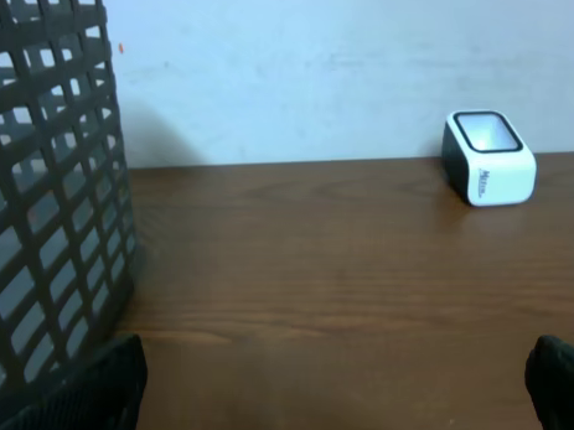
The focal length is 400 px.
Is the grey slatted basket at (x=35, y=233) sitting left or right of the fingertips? Left.
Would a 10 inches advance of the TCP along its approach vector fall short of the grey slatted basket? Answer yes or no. No.
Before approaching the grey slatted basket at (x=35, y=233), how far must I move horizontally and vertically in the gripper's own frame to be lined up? Left 6.0 inches / down 1.0 inches.
